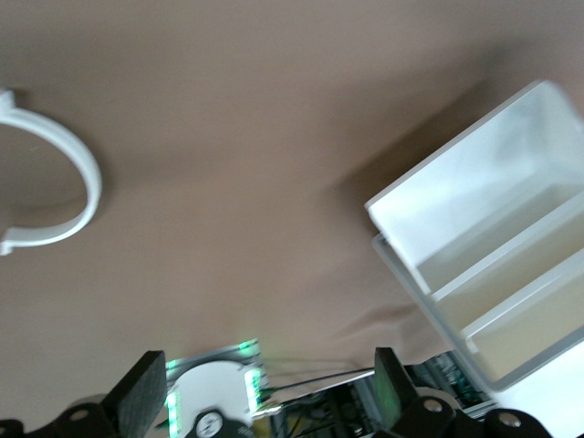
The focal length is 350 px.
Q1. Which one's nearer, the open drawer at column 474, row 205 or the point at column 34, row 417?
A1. The open drawer at column 474, row 205.

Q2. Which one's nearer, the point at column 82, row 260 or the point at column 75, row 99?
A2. The point at column 75, row 99.

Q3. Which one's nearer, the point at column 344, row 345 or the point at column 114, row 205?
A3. The point at column 114, row 205.

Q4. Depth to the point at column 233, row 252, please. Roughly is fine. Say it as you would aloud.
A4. Five hundred forty-six millimetres.

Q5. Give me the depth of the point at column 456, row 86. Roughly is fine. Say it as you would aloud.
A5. Four hundred eighty-one millimetres.

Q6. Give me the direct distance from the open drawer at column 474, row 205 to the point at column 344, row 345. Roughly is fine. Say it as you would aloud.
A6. Four hundred thirty-one millimetres.

